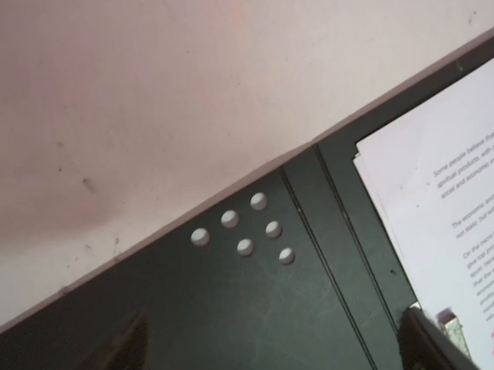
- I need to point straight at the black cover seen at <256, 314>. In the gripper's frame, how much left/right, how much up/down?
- left: 4 millimetres, down: 41 millimetres
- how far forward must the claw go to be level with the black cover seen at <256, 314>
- about 38 millimetres
